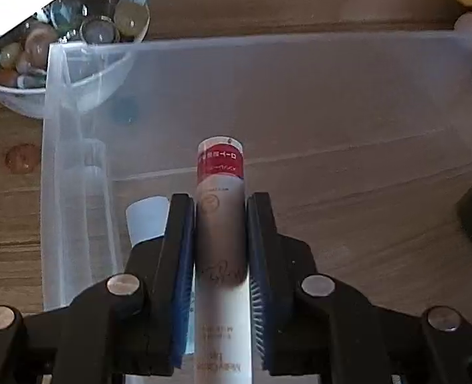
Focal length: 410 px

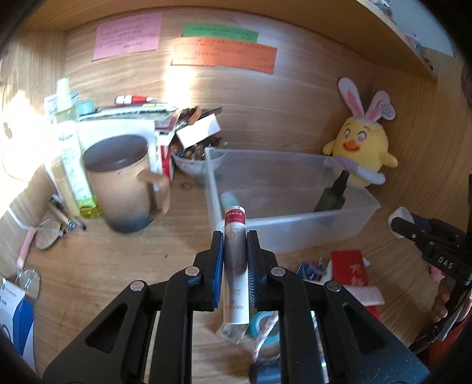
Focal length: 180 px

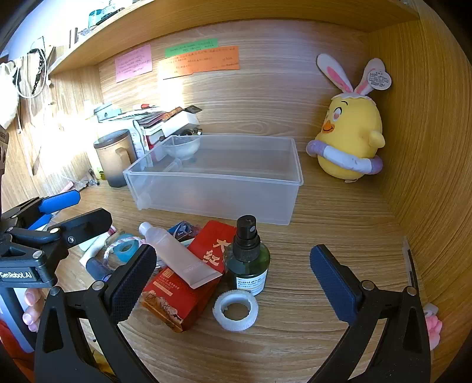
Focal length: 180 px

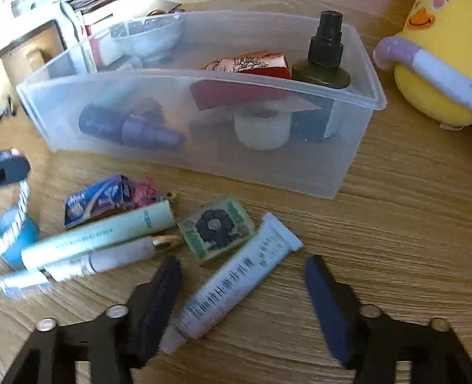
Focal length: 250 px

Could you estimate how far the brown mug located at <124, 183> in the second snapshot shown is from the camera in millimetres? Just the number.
173
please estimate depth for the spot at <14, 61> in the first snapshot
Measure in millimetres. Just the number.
170
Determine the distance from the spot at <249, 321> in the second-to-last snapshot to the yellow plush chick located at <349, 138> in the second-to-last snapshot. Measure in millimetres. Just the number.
300
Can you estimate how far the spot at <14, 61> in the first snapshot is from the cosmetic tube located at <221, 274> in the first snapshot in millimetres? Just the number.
144
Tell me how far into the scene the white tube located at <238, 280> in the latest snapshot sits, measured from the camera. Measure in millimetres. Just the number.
112
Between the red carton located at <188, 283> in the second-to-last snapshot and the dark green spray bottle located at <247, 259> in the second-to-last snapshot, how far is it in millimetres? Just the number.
55
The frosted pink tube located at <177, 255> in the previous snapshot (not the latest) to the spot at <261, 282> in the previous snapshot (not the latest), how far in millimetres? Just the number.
90
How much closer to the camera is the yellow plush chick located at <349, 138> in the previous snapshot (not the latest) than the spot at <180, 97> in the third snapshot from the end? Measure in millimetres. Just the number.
67
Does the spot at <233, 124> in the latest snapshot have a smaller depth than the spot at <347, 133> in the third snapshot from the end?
Yes
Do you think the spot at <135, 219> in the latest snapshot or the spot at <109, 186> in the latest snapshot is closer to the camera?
spot at <135, 219> in the latest snapshot
